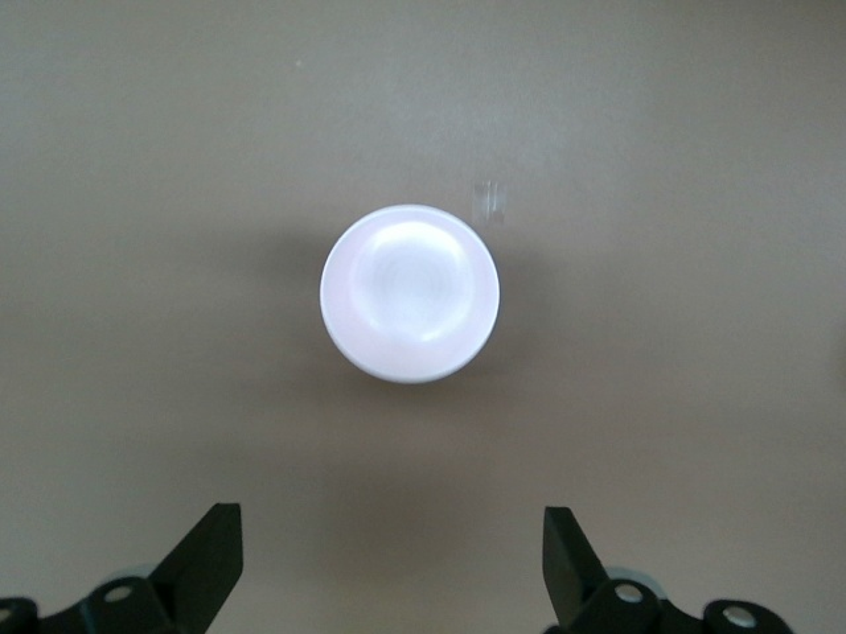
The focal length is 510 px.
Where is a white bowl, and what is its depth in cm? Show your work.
Position in the image: (410, 284)
Opposite edges: (320, 293), (499, 293)
Span in pixels = 499 - 320 = 179 px
True span ≈ 12.7 cm
Distance = focal length * true span / span in pixels = 510 * 12.7 / 179 = 36.2 cm
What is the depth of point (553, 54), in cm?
34.7
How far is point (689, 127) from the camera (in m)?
0.36
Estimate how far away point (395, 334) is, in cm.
39.1
